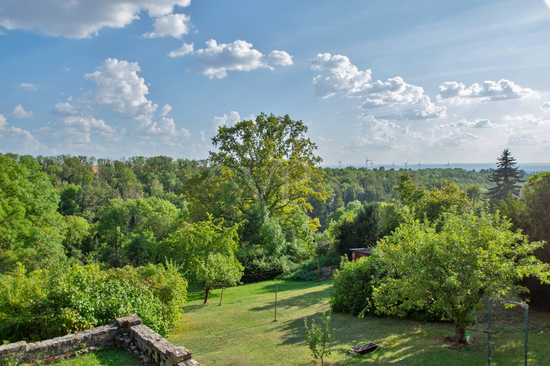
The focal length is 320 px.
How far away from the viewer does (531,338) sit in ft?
29.4

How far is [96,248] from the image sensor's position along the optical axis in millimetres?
47156

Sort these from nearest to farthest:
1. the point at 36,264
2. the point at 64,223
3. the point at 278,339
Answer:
the point at 278,339
the point at 36,264
the point at 64,223

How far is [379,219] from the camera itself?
1153 inches

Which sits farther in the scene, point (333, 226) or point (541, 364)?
point (333, 226)

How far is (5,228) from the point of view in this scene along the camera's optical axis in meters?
23.2

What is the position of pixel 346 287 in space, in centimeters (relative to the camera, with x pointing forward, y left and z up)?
(1348, -298, -439)

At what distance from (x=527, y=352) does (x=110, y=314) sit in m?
12.2

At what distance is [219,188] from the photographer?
28984 mm

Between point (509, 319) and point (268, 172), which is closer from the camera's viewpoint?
point (509, 319)

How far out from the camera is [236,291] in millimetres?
20938

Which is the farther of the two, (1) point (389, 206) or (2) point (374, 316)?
(1) point (389, 206)

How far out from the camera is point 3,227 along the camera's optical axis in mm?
23125

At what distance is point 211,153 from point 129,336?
65.9 ft

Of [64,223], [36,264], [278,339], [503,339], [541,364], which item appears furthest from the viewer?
[64,223]

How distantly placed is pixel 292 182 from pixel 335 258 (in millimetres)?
7512

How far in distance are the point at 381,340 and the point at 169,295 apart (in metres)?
8.04

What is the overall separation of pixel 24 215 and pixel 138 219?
32026 millimetres

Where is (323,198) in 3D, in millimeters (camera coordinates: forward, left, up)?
(28219, -4253, -1332)

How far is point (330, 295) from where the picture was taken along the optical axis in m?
14.1

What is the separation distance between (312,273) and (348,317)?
1204cm

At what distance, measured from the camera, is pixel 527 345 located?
843cm

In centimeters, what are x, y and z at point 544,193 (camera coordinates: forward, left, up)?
(1140, -954, -38)
